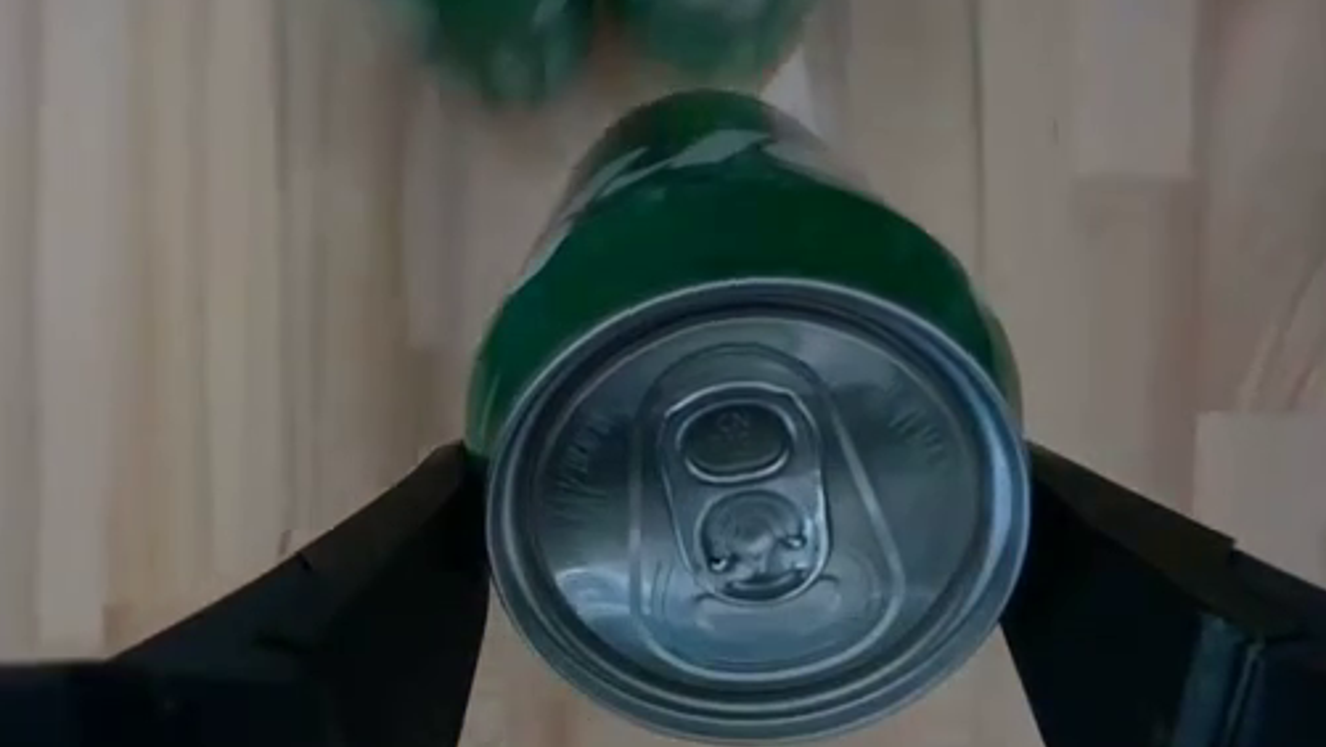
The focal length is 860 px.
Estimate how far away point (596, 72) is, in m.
0.286
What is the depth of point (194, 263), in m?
0.285
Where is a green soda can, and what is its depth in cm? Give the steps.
Position in the image: (745, 438)
Edge pixels: (503, 302), (1010, 589)
Size in pixels = √((1010 − 503)² + (589 − 302)²) = 583 px
Real size ≈ 6.2 cm
Depth = focal length × real size / size in pixels = 860 × 6.2 / 583 = 9.1 cm
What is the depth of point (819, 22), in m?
0.287
